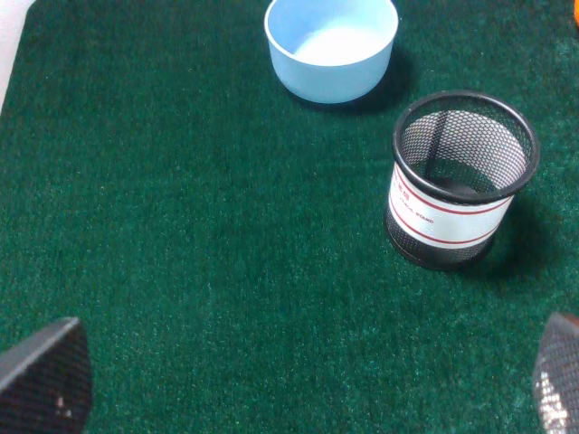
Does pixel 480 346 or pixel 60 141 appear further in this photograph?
pixel 60 141

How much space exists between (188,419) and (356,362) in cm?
11.4

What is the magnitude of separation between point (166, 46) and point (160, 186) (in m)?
0.171

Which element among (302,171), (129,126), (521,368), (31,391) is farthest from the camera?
(129,126)

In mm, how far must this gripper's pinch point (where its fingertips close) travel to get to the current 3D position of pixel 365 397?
248

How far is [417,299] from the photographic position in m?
0.389

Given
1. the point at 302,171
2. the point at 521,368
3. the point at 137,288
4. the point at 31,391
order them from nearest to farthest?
the point at 31,391 → the point at 521,368 → the point at 137,288 → the point at 302,171

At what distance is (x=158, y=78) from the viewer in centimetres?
52.0

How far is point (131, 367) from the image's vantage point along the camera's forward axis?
0.369 metres

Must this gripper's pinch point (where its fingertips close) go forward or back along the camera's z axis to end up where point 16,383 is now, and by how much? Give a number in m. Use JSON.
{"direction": "back", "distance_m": 0.029}

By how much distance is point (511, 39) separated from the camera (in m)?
0.531

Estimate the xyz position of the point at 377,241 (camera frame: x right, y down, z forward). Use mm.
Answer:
(63, 16, 416)

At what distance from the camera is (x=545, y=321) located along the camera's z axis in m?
0.377

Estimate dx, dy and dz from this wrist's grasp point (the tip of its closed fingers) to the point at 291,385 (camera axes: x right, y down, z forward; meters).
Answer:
(-0.005, 0.078, 0.235)

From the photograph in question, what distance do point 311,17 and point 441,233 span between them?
271 mm

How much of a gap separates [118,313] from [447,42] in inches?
15.27

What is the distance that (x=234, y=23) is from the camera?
0.559 m

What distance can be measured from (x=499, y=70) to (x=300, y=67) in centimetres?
19.4

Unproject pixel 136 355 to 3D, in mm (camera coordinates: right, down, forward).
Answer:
(-107, 92, 374)

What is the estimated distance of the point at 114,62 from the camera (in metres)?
0.533

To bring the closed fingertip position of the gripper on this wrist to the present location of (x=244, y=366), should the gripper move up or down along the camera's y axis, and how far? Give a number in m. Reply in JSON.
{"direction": "down", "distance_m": 0.067}

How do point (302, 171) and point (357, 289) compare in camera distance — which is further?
point (302, 171)

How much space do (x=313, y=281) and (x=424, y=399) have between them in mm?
109

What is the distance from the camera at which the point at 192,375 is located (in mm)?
365

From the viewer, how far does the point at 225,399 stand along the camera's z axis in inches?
13.99

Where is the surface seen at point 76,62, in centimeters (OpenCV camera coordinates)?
(-21.1, -15.2, 53.5)
